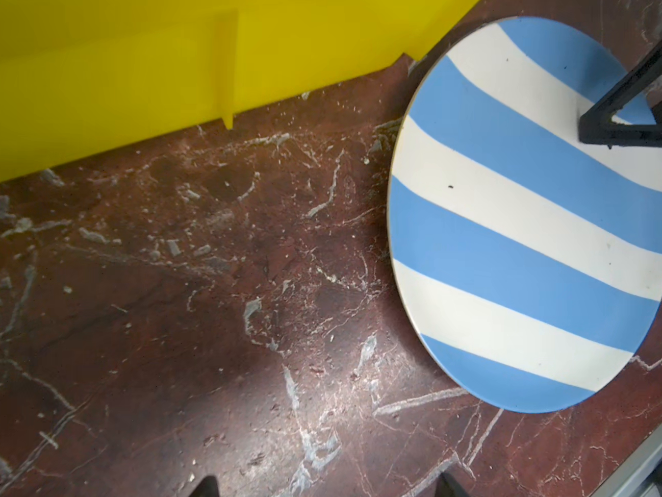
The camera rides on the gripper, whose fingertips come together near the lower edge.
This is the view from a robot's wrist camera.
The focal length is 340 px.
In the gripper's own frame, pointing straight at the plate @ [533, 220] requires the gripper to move up.
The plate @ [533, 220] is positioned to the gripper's right.
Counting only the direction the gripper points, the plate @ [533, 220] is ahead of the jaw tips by 13.5 cm.
